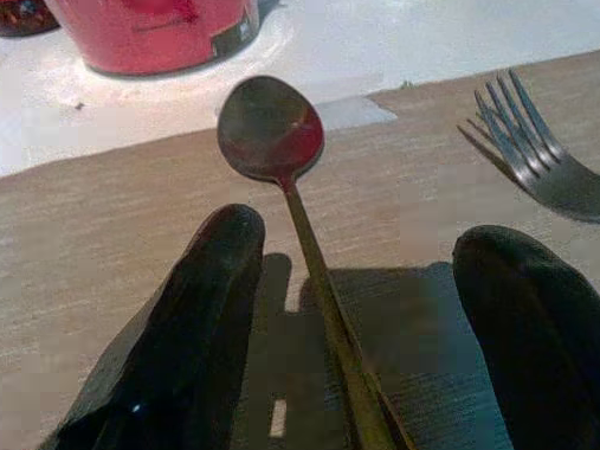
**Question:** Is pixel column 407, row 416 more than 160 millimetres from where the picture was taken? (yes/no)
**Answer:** no

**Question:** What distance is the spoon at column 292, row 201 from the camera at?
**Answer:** 170 millimetres

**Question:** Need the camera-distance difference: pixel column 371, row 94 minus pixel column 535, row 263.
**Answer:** 134 millimetres

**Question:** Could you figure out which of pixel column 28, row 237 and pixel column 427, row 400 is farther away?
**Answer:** pixel column 28, row 237

